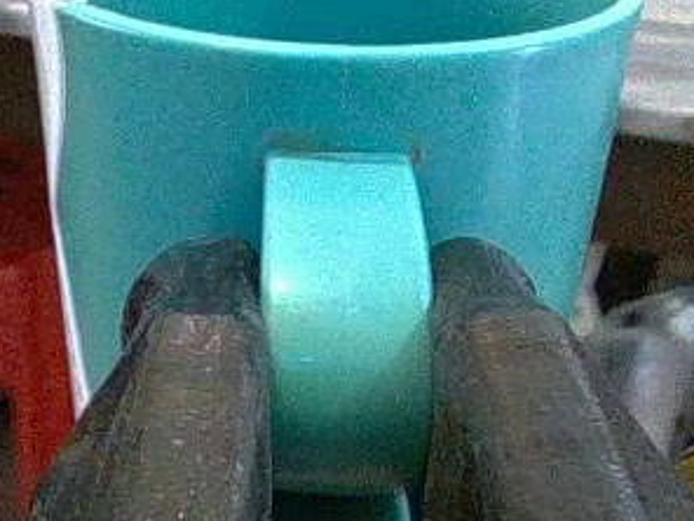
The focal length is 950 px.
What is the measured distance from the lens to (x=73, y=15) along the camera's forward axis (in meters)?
0.103

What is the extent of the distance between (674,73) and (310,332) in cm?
53.3

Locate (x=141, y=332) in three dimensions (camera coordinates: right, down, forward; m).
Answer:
(-0.016, 0.006, 0.075)

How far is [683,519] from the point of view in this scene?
0.210 feet

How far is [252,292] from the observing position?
0.087m

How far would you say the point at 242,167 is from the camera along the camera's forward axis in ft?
0.330

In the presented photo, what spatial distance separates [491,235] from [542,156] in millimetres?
10

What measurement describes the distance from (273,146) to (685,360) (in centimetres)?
101.2

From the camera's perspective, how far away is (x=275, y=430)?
8.1cm

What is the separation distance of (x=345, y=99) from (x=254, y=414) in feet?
0.127

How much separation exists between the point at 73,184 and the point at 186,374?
5.7cm

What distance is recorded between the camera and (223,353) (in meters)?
0.073

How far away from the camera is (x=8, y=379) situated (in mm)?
804

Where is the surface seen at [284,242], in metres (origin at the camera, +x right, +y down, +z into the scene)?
(-0.006, -0.002, 0.087)

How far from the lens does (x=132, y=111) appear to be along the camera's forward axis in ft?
0.336

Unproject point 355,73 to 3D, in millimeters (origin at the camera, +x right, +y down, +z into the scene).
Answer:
(1, -18, 94)

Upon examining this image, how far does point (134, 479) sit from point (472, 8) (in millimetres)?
121

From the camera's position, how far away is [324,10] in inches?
6.67
